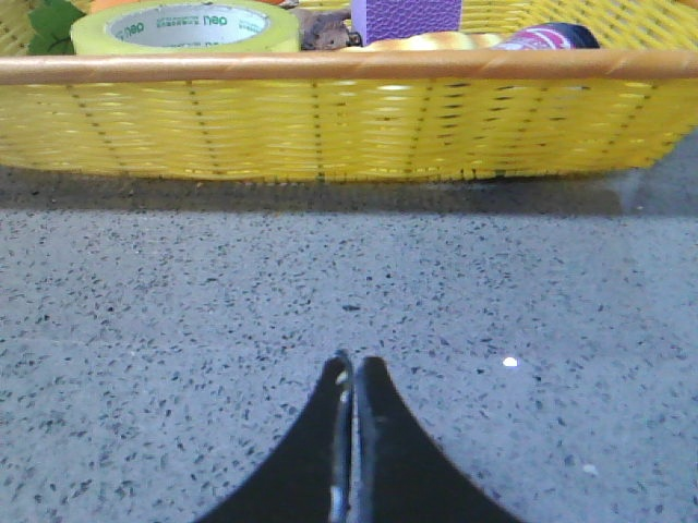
**Checking: how far is the tape located at (187,26) from my camera right now?**
That's 30.8 cm.

**Which is farther from the spot the photo was taken from, the surface at (48,28) or the surface at (522,298)?**
I'd go with the surface at (48,28).

**Please determine how far apart the surface at (200,114) and the tape located at (187,26) are.**
That's roughly 13.1 cm.

**Please tell me the depth of the surface at (200,114) as seen from the camera.**
The surface at (200,114) sits about 20.8 cm away.

**What distance is the surface at (27,38) from the camera at?**
Roughly 33.4 cm from the viewpoint.

**Tell me the distance between the camera and the surface at (325,209).**
Roughly 24.1 cm from the viewpoint.

**If I'm looking through this camera, how far away is the surface at (404,207)?**
It's about 24.3 cm away.

